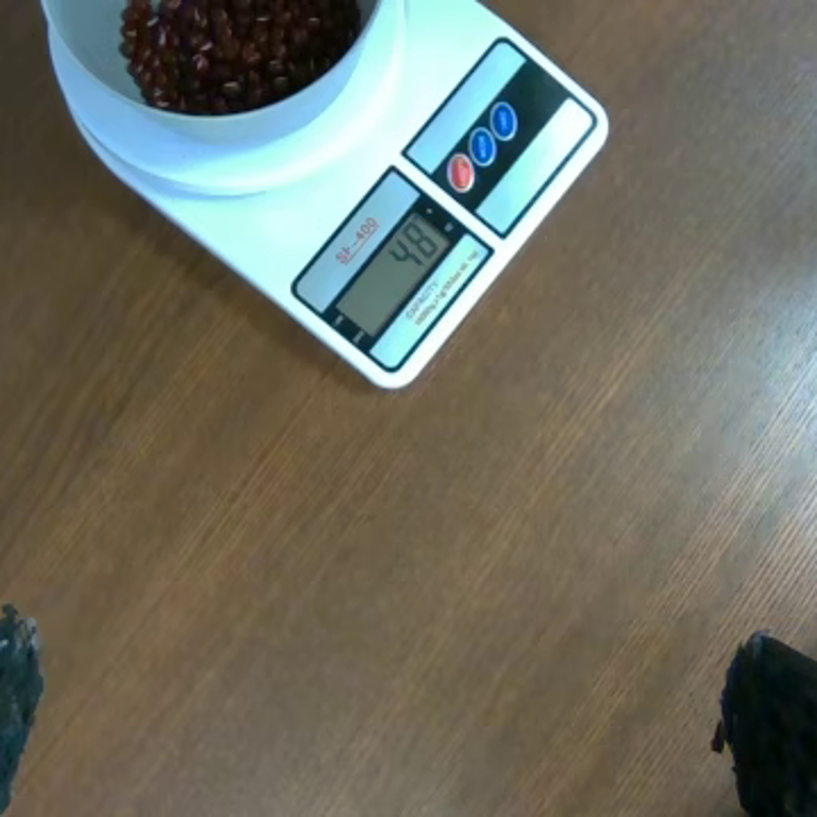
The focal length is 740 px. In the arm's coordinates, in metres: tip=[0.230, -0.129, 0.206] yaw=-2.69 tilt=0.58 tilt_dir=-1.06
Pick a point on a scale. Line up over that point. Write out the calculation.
Scale: pixel (439, 216)
Spot straight below the gripper: (408, 552)
Gap right in the image ≈ 0.011 m
Gap up in the image ≈ 0.138 m
Image right, in the arm's axes = (cos(yaw), sin(yaw)) = (cos(-2.69), sin(-2.69)) = (-0.900, -0.436)
Image up, in the arm's axes = (-sin(yaw), cos(yaw)) = (0.436, -0.900)
Move = gap right × image right + gap up × image up = 0.011 × (-0.900, -0.436) + 0.138 × (0.436, -0.900) = (0.050, -0.129) m
New position = tip + move = (0.230, -0.129) + (0.050, -0.129) = (0.280, -0.258) m
Length of the move = √(0.050² + (-0.129)²) = 0.138 m
Already lined up (within 0.02 m)? 0.138 ≥ 0.02, so no
